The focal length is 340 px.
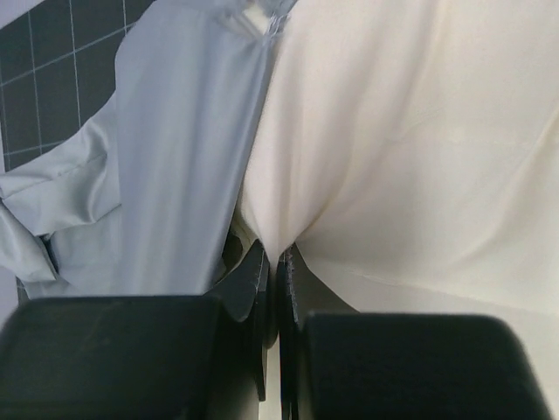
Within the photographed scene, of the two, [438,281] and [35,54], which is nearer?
[438,281]

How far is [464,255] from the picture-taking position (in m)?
0.156

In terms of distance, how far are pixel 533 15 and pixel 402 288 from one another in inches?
4.92

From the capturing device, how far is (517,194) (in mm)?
151

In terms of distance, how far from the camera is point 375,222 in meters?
0.159

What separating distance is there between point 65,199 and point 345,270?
1.271 ft

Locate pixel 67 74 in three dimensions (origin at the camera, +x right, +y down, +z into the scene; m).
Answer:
(-0.282, -0.178, 0.447)

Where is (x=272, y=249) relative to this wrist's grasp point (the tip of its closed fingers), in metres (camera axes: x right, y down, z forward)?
(-0.001, -0.003, -0.020)

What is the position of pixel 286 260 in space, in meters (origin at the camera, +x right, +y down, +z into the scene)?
(0.002, 0.018, 0.120)

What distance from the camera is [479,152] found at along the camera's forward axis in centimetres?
15.3

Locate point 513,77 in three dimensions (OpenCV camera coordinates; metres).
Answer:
(0.100, -0.057, 0.145)

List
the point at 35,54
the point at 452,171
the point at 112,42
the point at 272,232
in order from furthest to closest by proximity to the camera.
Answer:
the point at 35,54
the point at 112,42
the point at 452,171
the point at 272,232

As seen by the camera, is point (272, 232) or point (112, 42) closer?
point (272, 232)

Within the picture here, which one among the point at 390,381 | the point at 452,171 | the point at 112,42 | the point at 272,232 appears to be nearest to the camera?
the point at 390,381

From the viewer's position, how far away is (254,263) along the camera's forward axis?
11.4cm

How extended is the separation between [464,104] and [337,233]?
0.265 feet

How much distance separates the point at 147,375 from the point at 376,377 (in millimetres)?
20

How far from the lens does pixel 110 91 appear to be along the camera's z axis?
0.404 m

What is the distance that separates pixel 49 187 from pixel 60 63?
172 millimetres

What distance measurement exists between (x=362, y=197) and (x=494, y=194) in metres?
0.060

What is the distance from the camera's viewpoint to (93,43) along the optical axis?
1.360ft

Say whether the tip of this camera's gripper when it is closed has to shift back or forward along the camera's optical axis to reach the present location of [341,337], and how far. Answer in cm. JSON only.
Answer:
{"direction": "back", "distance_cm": 11.3}

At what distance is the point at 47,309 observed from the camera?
0.110 ft

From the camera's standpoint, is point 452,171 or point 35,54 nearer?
point 452,171

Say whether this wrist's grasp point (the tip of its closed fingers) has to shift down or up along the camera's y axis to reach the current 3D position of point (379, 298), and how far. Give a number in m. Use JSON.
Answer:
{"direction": "down", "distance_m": 0.025}

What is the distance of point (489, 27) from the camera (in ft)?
0.468

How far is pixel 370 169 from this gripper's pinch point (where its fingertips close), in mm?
57
